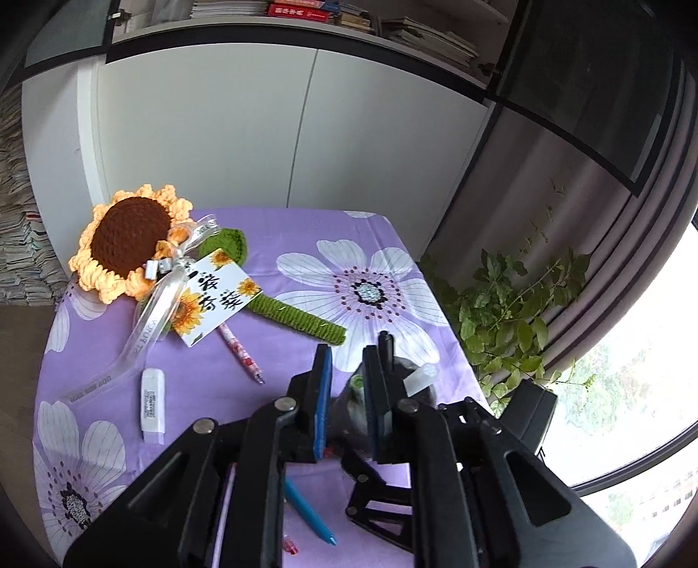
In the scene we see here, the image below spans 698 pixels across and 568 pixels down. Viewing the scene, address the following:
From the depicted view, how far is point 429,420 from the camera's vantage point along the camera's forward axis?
0.212 feet

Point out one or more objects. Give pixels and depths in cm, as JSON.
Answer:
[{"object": "blue pen", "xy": [307, 514], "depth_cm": 16.8}, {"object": "purple floral worktop", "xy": [279, 349], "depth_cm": 28.5}, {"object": "white correction-tape case", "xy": [152, 400], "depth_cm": 18.6}, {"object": "grey pen pot", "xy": [356, 403], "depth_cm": 16.3}, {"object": "patterned pen", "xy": [242, 354], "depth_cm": 26.0}]

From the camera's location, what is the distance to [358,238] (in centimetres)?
46.4

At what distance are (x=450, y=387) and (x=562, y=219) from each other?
0.553 meters

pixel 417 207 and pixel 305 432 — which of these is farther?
pixel 417 207

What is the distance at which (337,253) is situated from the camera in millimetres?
423

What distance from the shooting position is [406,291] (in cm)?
40.3

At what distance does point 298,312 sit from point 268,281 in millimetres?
80

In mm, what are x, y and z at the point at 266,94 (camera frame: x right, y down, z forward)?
(-182, -414, 452)

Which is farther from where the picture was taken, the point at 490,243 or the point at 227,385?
the point at 490,243

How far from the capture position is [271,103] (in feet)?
1.550

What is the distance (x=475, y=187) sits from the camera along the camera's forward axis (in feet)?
2.583

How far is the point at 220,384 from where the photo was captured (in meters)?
0.238

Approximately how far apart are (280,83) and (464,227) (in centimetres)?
72.9

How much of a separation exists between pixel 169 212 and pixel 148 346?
0.205 metres

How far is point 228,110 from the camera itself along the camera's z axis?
449mm

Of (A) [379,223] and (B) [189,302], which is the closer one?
(B) [189,302]

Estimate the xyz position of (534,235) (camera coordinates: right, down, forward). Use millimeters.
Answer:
(515, -142, 615)
